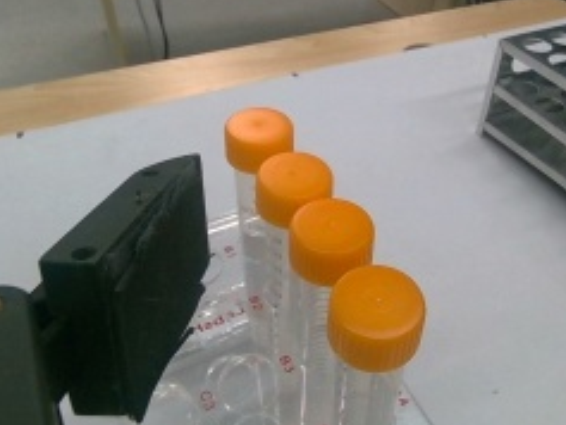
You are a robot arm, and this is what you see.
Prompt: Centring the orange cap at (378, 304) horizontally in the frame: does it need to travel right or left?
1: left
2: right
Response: 1

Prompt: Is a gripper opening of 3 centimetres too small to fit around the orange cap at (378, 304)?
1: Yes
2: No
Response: 2

